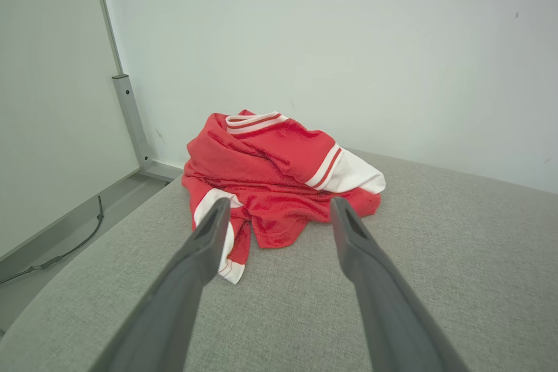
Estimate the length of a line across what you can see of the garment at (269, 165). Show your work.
Physical size ≈ 15.2 cm
Opposite edges: (242, 111), (302, 230)
Size in pixels = √((302 - 242)² + (230 - 111)²) = 133 px
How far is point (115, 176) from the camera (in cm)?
78.9
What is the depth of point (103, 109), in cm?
68.6
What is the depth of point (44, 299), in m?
0.21
